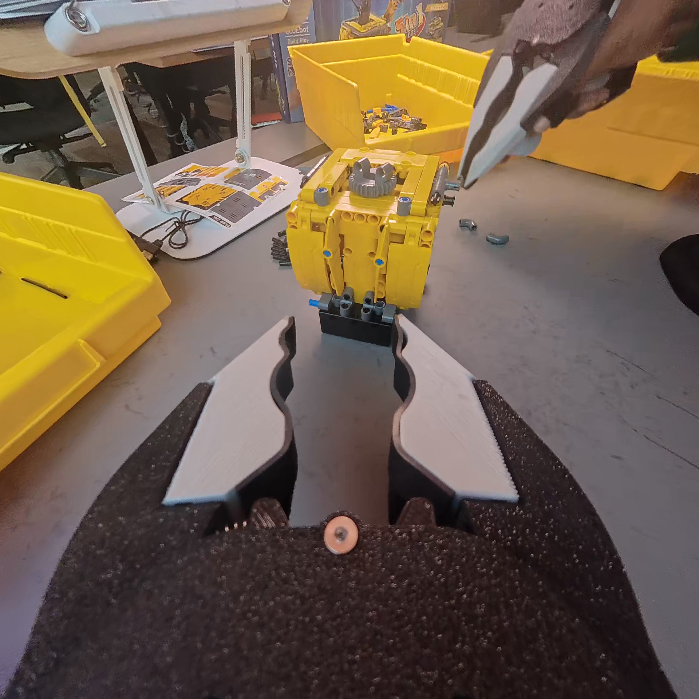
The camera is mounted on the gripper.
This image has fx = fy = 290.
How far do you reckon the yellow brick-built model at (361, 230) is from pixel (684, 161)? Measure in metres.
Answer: 0.429m.
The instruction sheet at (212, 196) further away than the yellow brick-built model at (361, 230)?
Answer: Yep.
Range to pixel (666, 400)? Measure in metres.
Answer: 0.197m.
